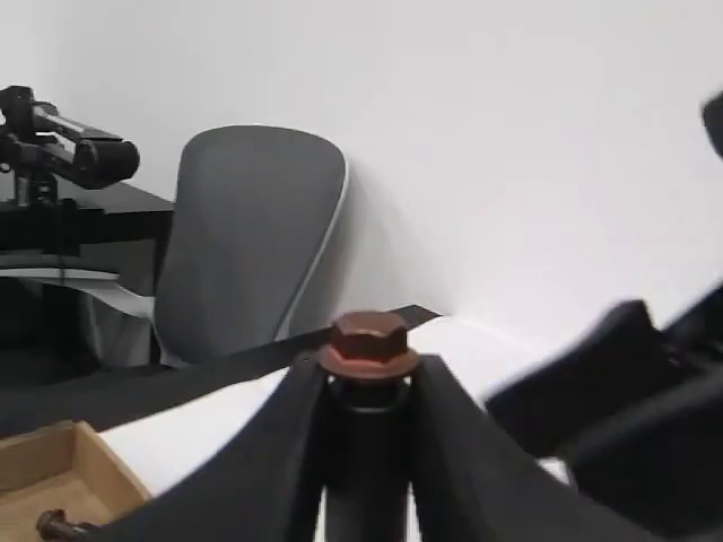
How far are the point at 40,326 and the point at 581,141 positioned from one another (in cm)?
195.4

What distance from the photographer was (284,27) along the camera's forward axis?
104.3 centimetres

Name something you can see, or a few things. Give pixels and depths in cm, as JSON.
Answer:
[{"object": "sleeve", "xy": [364, 456], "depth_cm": 10.1}, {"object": "bolt", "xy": [366, 342], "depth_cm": 10.2}]

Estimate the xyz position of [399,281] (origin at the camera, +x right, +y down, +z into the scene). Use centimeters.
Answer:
(6.4, 6.0, 96.6)

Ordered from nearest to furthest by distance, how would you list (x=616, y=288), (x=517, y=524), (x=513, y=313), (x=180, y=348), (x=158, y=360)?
(x=517, y=524) → (x=616, y=288) → (x=513, y=313) → (x=180, y=348) → (x=158, y=360)

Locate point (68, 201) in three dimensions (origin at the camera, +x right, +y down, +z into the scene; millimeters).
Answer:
(-631, -98, 1207)

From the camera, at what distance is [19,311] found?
6.859ft

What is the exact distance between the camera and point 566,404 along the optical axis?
181 millimetres

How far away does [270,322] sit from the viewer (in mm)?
969

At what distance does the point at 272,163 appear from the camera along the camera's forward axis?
1.054 meters

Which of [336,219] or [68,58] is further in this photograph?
[68,58]

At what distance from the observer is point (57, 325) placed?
2.022m

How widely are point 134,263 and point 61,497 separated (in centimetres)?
101.7

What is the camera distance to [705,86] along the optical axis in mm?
613

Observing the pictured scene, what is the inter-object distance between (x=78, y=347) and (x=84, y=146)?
46.83 inches

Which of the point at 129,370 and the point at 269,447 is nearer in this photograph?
the point at 269,447

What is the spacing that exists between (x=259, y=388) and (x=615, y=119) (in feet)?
1.724

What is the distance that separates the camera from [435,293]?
2.994 ft
